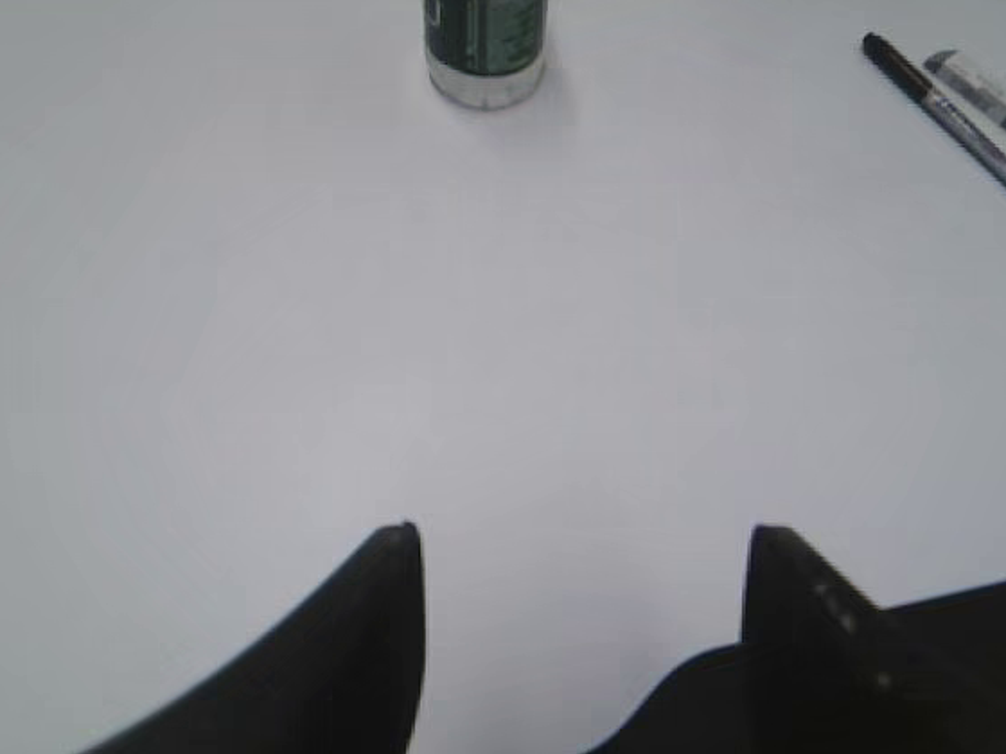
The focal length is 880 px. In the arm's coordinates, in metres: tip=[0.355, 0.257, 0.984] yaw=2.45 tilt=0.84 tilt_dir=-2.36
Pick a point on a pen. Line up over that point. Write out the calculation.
Pen: pixel (961, 128)
Where the gripper would land: (500, 716)
Gap right in the picture ≈ 0.224 m
Gap up in the picture ≈ 0.286 m
Picture right, in the arm's axes = (cos(yaw), sin(yaw)) = (cos(2.45), sin(2.45)) = (-0.770, 0.638)
Picture up, in the arm's axes = (-sin(yaw), cos(yaw)) = (-0.638, -0.770)
Move = gap right × picture right + gap up × picture up = 0.224 × (-0.770, 0.638) + 0.286 × (-0.638, -0.770) = (-0.355, -0.077) m
Target = tip + move = (0.355, 0.257) + (-0.355, -0.077) = (0.000, 0.180) m
Length of the move = √((-0.355)² + (-0.077)²) = 0.363 m
Lined up before moving (within 0.02 m)? 0.363 ≥ 0.02, so no
